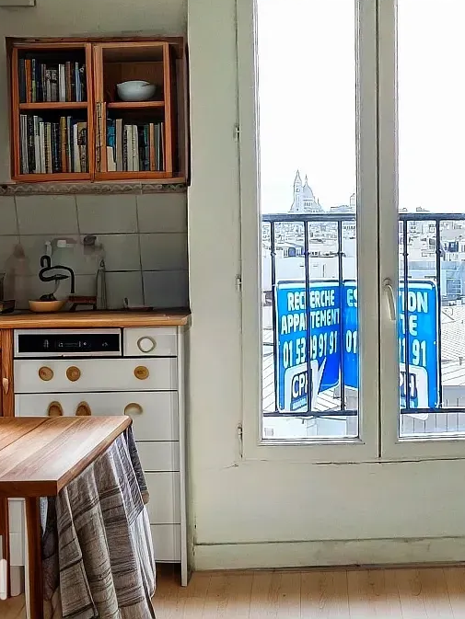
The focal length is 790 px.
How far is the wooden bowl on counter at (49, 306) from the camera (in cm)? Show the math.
Edges: (28, 302), (66, 302)
True span ≈ 15.1 cm
Apparent span = 66 − 28 = 38 px
Depth = focal length × true span ÷ apparent span = 790 × 15.1 ÷ 38 = 313.9 cm
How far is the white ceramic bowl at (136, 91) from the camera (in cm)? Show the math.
Edges: (115, 90), (156, 90)
True span ≈ 16.0 cm
Apparent span = 156 − 115 = 41 px
Depth = focal length × true span ÷ apparent span = 790 × 16.0 ÷ 41 = 308.3 cm
